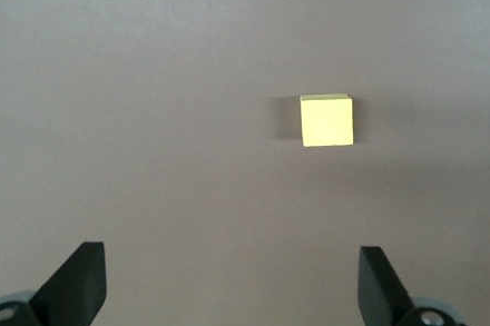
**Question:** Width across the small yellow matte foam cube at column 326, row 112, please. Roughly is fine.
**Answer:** Around 6 cm

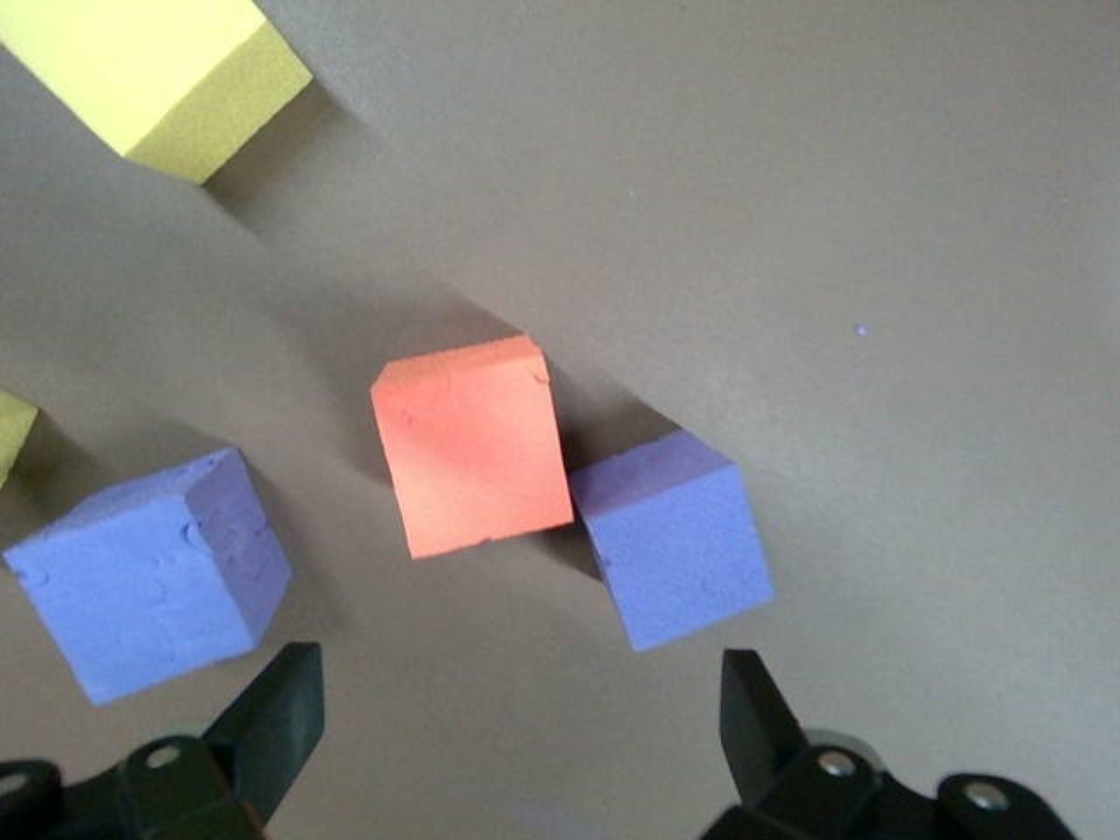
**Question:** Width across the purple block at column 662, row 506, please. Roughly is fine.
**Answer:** Around 6 cm

